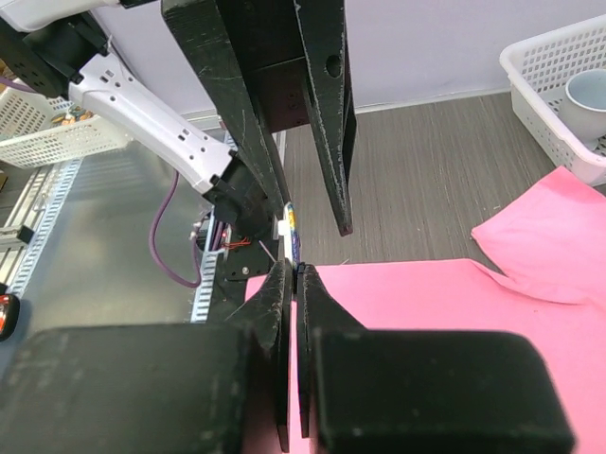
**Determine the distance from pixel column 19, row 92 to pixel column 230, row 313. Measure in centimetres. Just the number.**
79.5

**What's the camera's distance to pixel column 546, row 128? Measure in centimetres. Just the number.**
52.2

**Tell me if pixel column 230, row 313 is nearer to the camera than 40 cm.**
no

